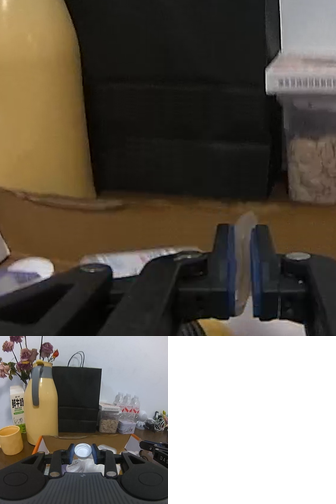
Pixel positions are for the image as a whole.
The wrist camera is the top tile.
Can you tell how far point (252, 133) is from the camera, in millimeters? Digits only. 457
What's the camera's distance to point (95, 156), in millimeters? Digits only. 544
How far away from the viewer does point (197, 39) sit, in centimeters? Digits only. 45.4
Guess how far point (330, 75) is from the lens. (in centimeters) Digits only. 37.4
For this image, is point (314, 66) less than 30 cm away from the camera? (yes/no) no
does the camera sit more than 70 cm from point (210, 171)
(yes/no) no
